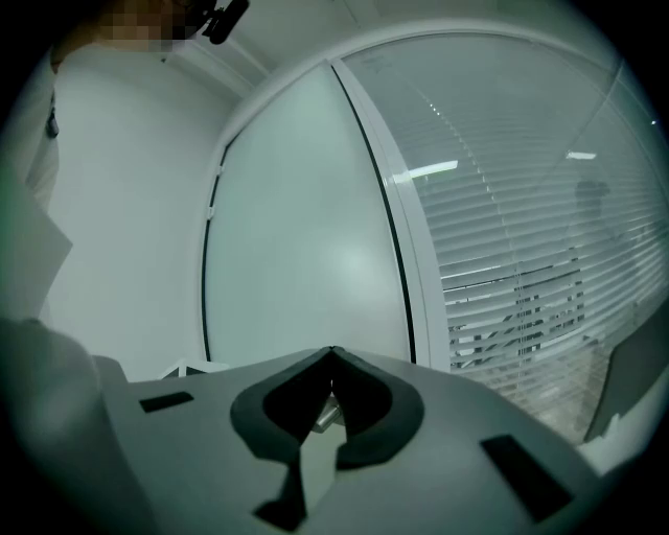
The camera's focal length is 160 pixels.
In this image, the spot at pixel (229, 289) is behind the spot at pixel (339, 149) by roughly 16.4 cm.
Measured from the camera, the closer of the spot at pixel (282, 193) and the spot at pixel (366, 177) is the spot at pixel (366, 177).
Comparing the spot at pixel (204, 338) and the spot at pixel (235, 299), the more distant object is the spot at pixel (204, 338).
